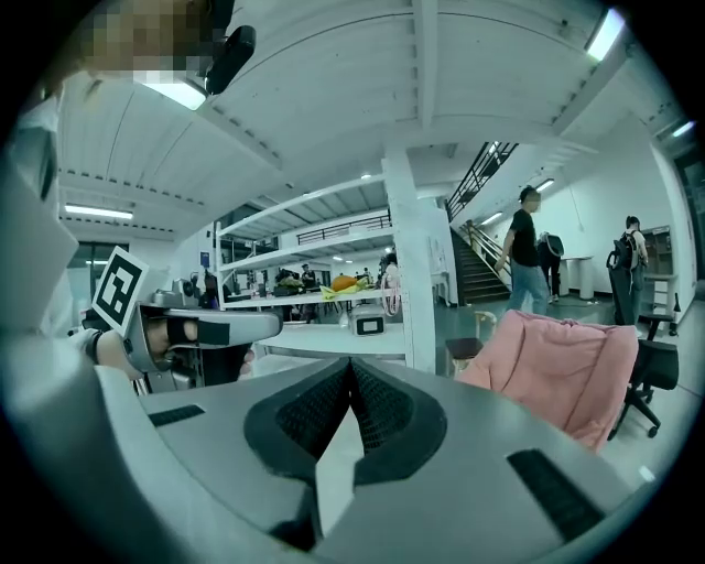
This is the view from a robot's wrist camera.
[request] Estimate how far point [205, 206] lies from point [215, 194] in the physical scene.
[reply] Approximately 0.53 meters.
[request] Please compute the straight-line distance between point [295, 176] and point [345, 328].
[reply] Approximately 2.21 meters.
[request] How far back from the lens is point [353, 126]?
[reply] Approximately 1.55 meters.
